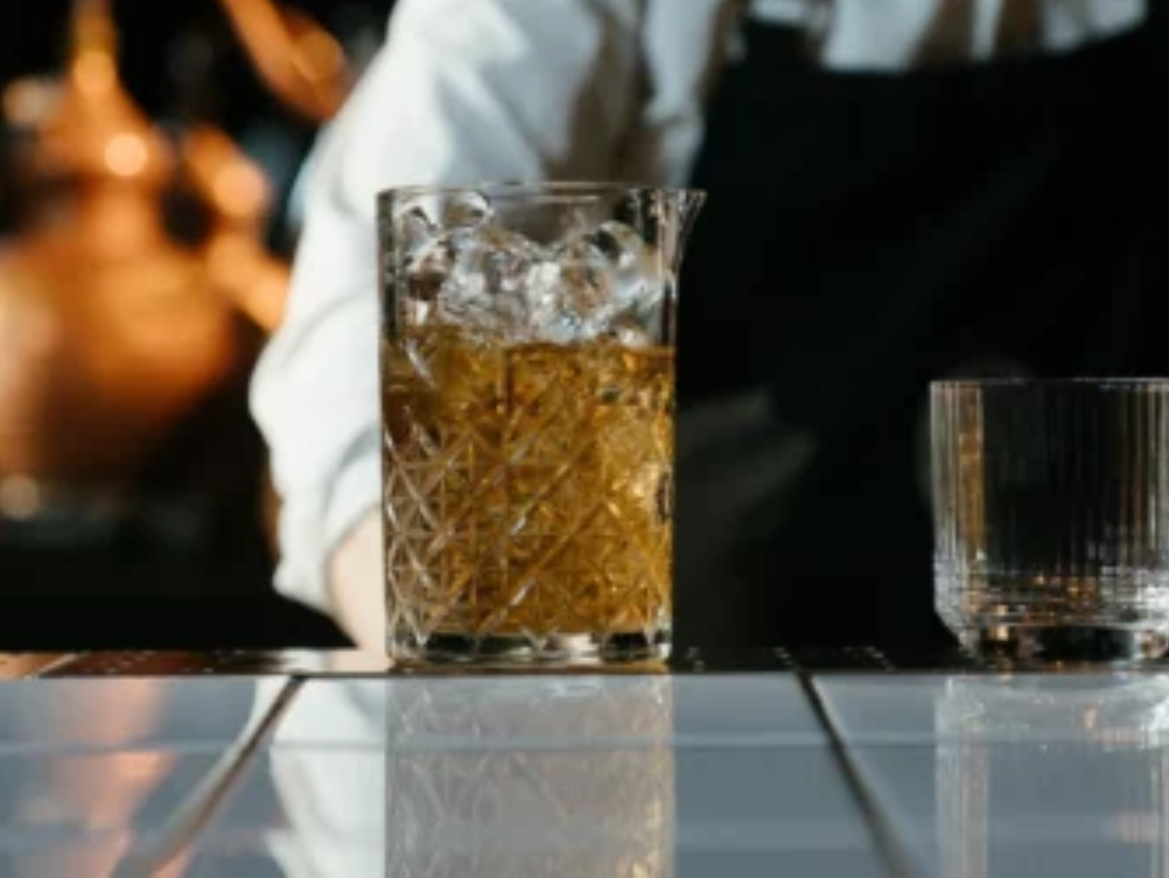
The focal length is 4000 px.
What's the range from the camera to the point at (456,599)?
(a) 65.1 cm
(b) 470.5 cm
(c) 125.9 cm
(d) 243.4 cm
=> (c)
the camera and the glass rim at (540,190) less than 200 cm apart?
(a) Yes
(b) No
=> (a)
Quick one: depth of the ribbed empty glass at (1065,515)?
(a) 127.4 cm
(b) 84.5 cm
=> (a)
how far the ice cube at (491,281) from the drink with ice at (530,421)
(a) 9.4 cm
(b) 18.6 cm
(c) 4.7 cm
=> (c)
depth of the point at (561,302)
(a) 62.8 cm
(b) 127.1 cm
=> (b)
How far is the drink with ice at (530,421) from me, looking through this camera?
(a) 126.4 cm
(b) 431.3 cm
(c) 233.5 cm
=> (a)
